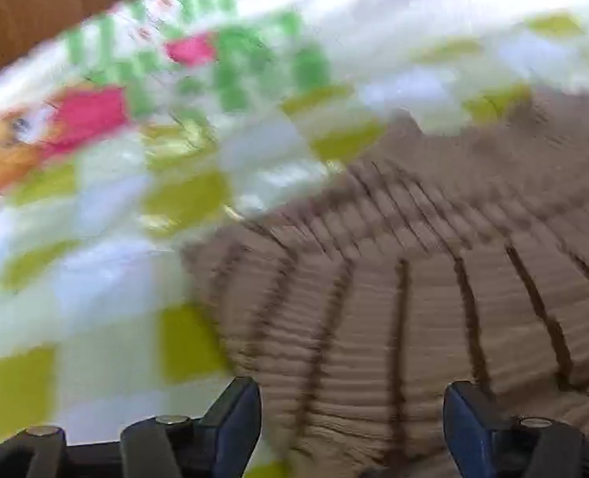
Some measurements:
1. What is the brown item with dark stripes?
A piece of striped fabric, possibly a garment
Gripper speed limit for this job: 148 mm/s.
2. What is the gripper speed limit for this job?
148 mm/s
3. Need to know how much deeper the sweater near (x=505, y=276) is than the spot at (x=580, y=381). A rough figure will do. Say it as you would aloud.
Five centimetres
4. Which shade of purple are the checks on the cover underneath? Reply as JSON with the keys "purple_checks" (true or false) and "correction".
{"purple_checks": false, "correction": "The checks are yellow-green and whitish, not purple."}
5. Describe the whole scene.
A brown striped piece of fabric lies bunched on a checked cover in yellow-green and white, with pink, orange and green patterns toward the top left. Dark gripper fingers show along the bottom edge, and a bit of brown surface is visible in the top left corner.
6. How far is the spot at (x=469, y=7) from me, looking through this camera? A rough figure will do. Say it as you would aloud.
Fifty centimetres
